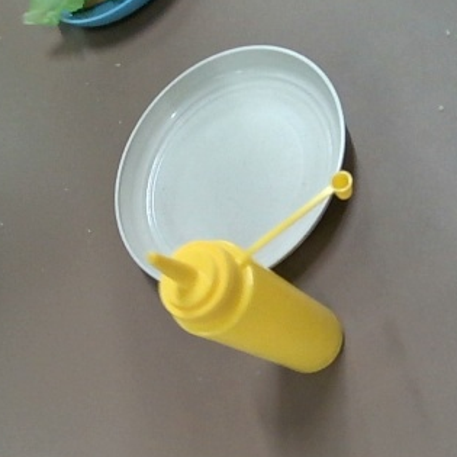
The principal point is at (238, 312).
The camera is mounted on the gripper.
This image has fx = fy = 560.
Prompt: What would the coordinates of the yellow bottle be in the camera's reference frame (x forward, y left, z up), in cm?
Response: 24.4, 0.5, 0.6

